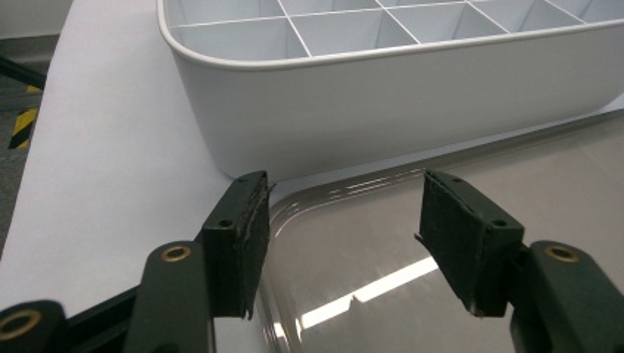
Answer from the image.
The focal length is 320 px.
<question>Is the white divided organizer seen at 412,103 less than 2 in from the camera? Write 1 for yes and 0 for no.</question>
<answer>0</answer>
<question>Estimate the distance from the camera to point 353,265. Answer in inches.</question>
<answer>5.8 in</answer>
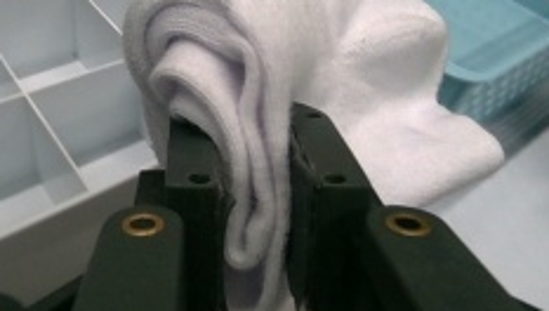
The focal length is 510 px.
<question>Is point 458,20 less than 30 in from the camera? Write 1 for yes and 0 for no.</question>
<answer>1</answer>
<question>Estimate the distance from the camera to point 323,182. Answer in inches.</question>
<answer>3.0 in</answer>
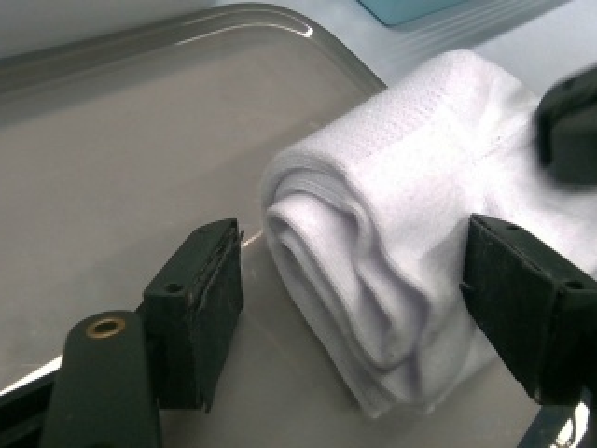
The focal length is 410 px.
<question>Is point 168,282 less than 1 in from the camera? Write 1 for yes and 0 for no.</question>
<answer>0</answer>
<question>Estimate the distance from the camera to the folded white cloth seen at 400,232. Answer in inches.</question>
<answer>3.2 in</answer>
